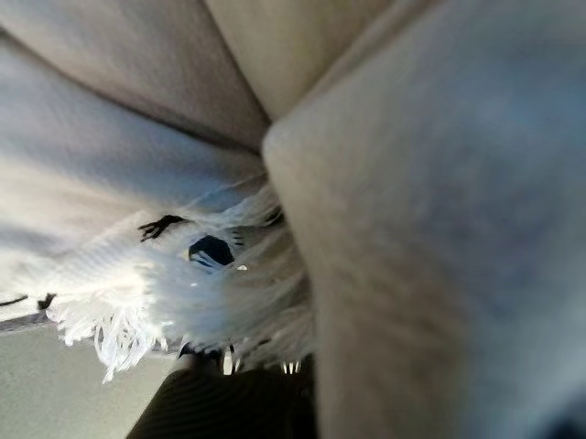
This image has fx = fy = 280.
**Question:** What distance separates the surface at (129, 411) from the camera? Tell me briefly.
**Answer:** Approximately 27.8 inches.

